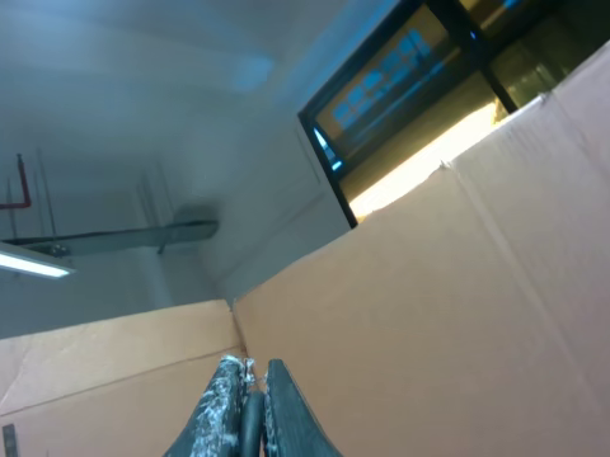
Tell me the distance from the camera to the surface at (89, 292).
a: 1.95 m
b: 1.04 m
c: 3.66 m
c
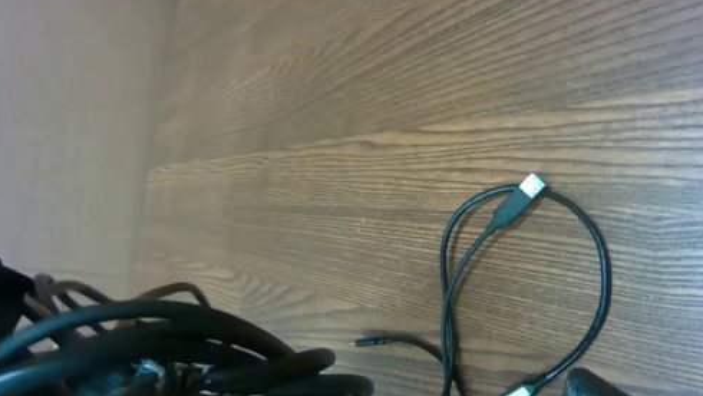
Tell me the distance from the camera to the surface at (511, 306).
a: 0.31 m
b: 0.16 m
c: 1.10 m
d: 0.58 m
a
